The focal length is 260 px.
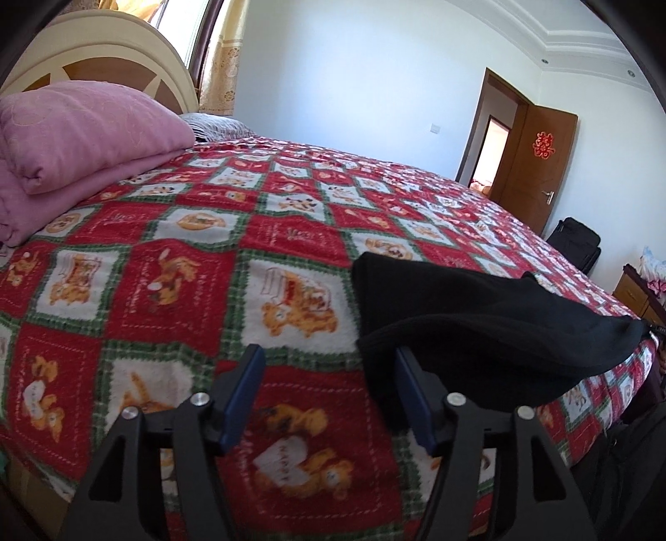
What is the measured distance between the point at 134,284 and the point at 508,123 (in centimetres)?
572.8

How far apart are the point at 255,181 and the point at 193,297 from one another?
0.298 meters

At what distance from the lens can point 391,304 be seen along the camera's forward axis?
163 millimetres

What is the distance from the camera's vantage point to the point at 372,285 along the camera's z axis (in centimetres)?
17.0

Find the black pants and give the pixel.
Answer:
[479, 321]

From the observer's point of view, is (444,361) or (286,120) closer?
(444,361)

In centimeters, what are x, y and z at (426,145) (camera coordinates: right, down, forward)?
(104.5, -142.9, 218.7)

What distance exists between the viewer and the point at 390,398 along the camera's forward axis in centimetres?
12.6

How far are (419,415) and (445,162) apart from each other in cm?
289.9

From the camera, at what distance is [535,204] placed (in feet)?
6.619

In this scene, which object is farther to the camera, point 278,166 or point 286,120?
point 286,120

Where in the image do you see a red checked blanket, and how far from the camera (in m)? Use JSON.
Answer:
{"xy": [208, 271], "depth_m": 0.170}

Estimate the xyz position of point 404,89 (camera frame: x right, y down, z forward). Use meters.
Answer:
(0.764, -1.863, 1.828)

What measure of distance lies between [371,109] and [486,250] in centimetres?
220.7

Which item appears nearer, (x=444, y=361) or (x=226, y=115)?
(x=444, y=361)

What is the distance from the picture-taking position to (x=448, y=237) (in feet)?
1.204

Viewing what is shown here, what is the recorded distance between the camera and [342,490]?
3.74 inches

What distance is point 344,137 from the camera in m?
2.105

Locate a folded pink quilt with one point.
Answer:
[83,137]

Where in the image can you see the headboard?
[96,54]

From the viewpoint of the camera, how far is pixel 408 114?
198.6 centimetres
